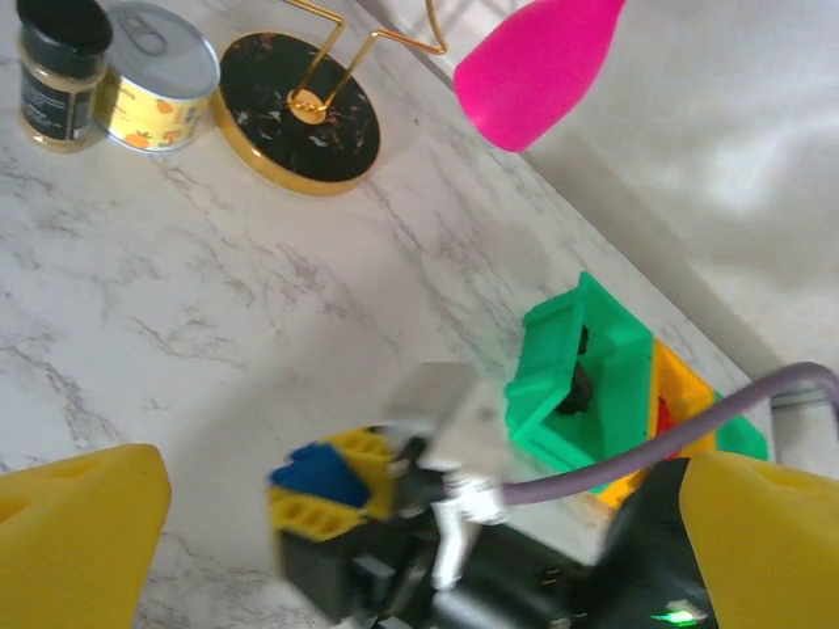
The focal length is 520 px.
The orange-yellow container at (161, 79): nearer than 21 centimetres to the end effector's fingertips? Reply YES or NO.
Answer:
NO
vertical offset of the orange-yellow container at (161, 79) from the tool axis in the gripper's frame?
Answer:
up: 4.2 centimetres
